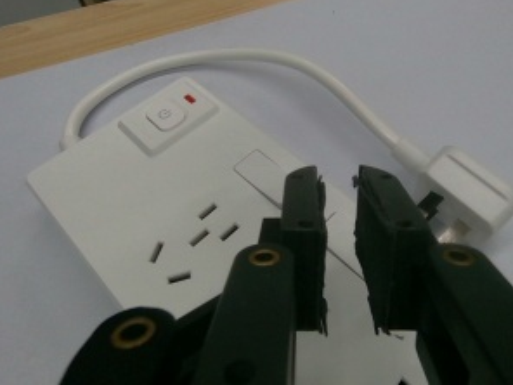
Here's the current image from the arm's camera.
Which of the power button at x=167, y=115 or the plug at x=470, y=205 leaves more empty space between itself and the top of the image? the plug
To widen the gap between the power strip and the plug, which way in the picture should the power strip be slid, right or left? left
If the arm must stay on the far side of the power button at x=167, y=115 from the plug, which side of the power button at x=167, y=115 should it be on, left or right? left
